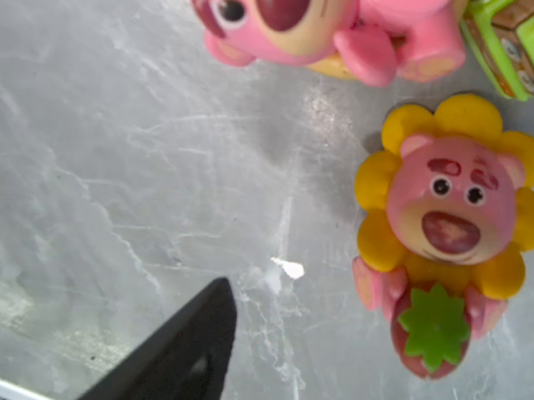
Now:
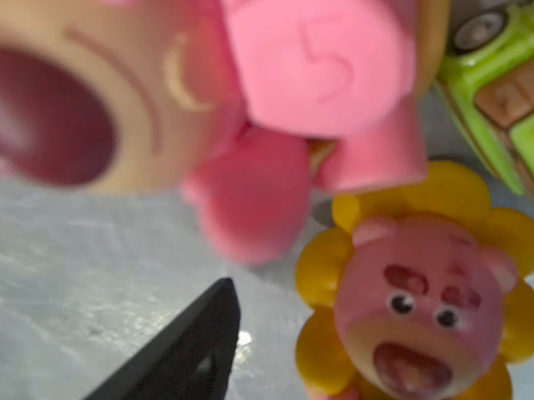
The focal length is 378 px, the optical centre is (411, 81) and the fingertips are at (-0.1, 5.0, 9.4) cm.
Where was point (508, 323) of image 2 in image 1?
[519, 218]
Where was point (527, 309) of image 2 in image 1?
[533, 207]
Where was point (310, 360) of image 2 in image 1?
[370, 244]
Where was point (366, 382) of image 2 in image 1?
[413, 256]
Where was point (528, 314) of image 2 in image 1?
out of view
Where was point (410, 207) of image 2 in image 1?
[442, 129]
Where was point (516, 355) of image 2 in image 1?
[527, 244]
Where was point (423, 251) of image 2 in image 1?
[455, 150]
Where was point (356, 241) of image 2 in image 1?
[403, 152]
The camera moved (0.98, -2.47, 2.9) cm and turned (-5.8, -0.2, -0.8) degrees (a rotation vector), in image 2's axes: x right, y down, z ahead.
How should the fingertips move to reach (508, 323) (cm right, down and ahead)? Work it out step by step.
In image 1: (519, 218)
Lens distortion: small
Corrected for the turn = (519, 218) rotated by (5.8, 0.2, 0.8) degrees = (515, 178)
Parallax in y = 178 − 323 = -145 px
Pixels from centre = 178 − 81 = 97 px
Depth = (focal length × move down − pixels from centre × move ahead) ÷ parallax = (378 × (-2.47) − 97 × 2.9) ÷ (-145) = (-933.66 − 281.3) ÷ (-145) = -1214.96 ÷ (-145) = 8.4 cm
Right of the camera ≈ 2.2 cm
Down from the camera ≈ 5.1 cm
Offset = (right, down, depth) − fingertips = (2.2, 5.1, 8.4) − (-0.1, 5.0, 9.4) = (2.3, 0.1, -1.0) cm
Would closing now pinch that exact spot? maybe
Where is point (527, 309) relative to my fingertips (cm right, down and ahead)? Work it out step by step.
In image 1: (533, 207)
Lens distortion: small
Corrected for the turn = (533, 207) rotated by (5.8, 0.2, 0.8) degrees = (530, 167)
Parallax in y = 167 − 309 = -142 px
Pixels from centre = 167 − 81 = 86 px
Depth = (focal length × move down − pixels from centre × move ahead) ÷ parallax = (378 × (-2.47) − 86 × 2.9) ÷ (-142) = (-933.66 − 249.4) ÷ (-142) = -1183.06 ÷ (-142) = 8.3 cm
Right of the camera ≈ 2.6 cm
Down from the camera ≈ 4.7 cm
Offset = (right, down, depth) − fingertips = (2.6, 4.7, 8.3) − (-0.1, 5.0, 9.4) = (2.7, -0.3, -1.1) cm
Would closing now pinch that exact spot? maybe
